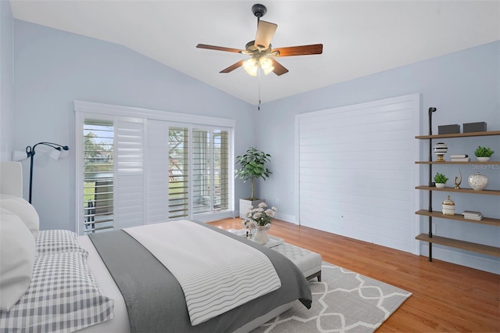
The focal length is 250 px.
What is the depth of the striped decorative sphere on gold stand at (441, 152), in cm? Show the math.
Endpoints: (440, 142), (440, 161)
Physical size ≈ 23.3 cm
Apparent size = 161 - 142 = 19 px
Distance from the camera = focal length * physical size / apparent size = 250 * 23.3 / 19 = 306.6 cm
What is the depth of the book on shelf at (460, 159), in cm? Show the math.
Endpoints: (450, 160), (470, 159)
Physical size ≈ 23.3 cm
Apparent size = sqrt((470 - 450)^2 + (160 - 159)^2) = 20 px
Distance from the camera = focal length * physical size / apparent size = 250 * 23.3 / 20 = 291.2 cm
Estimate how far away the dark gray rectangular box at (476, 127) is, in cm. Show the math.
Endpoints: (462, 128), (487, 126)
Physical size ≈ 27.3 cm
Apparent size = sqrt((487 - 462)^2 + (128 - 126)^2) = 25 px
Distance from the camera = focal length * physical size / apparent size = 250 * 27.3 / 25 = 273.0 cm
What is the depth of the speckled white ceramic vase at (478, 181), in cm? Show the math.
Endpoints: (468, 181), (488, 181)
Physical size ≈ 22.8 cm
Apparent size = 488 - 468 = 20 px
Distance from the camera = focal length * physical size / apparent size = 250 * 22.8 / 20 = 285.0 cm
